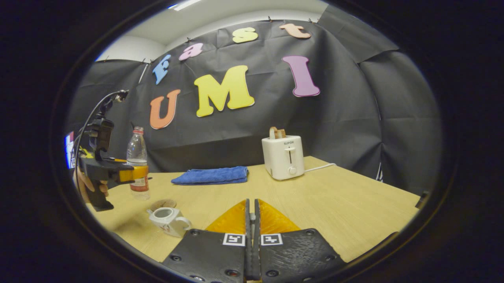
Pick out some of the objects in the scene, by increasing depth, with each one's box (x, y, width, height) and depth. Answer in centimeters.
- white toaster: [262, 136, 42, 44]; 40.7 cm
- blue towel: [171, 166, 77, 19]; 47.4 cm
- purple letter: [282, 56, 38, 41]; 55.3 cm
- yellow letter: [194, 65, 60, 52]; 64.3 cm
- orange letter: [150, 89, 30, 40]; 72.4 cm

